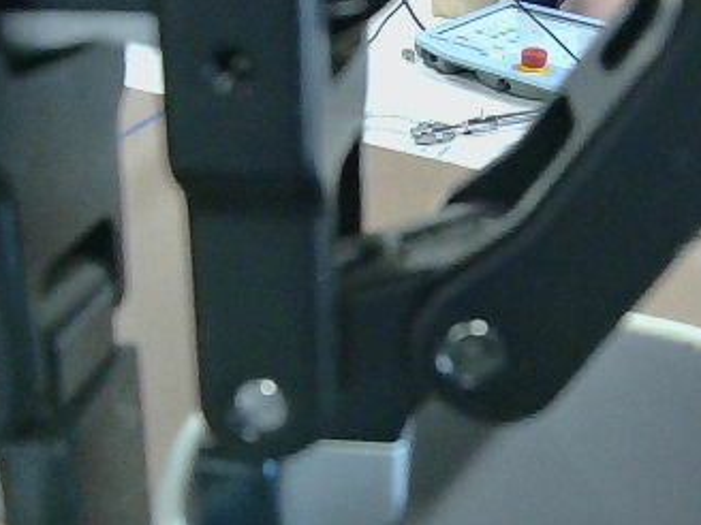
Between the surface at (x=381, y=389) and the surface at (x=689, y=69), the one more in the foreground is the surface at (x=689, y=69).
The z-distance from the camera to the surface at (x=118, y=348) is 115 millimetres.
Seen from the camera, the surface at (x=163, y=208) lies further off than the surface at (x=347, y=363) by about 567 millimetres.
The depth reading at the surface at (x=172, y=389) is 505 millimetres.
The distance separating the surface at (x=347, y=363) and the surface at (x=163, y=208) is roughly 582 millimetres.
